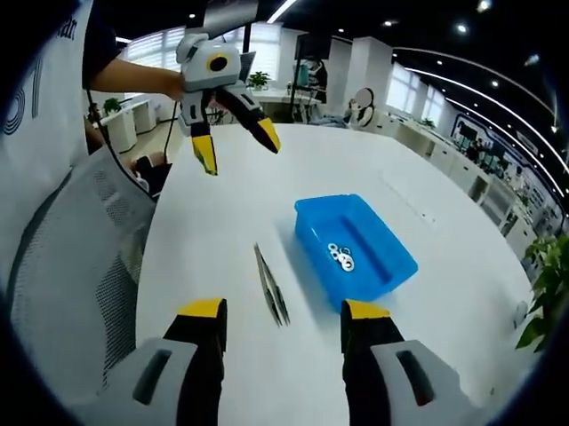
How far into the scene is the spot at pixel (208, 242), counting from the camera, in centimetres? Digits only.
25.8
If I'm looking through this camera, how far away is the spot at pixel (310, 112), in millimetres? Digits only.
2325
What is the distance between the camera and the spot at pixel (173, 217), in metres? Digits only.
0.285
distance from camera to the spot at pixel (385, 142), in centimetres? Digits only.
88.0
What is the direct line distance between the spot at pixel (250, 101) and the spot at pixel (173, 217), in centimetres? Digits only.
22.6
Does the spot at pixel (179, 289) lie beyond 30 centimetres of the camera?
no
